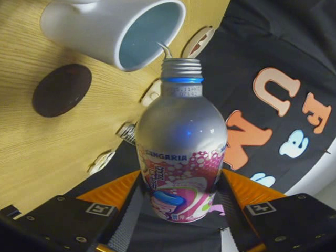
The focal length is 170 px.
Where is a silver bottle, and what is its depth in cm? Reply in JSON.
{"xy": [181, 141], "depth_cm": 9.8}
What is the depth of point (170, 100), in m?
0.110
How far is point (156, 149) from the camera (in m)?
0.103
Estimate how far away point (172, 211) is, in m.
0.121
